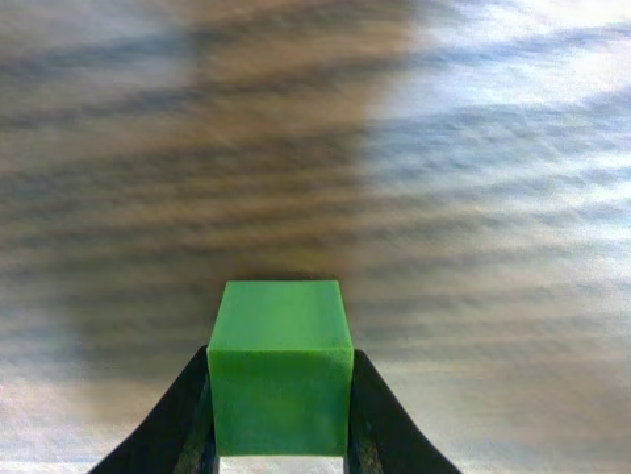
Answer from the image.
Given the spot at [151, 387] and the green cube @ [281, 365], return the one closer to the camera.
green cube @ [281, 365]
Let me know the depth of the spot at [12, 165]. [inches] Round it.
3
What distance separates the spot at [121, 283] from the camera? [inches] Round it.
4
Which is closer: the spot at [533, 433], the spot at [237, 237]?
spot at [237, 237]
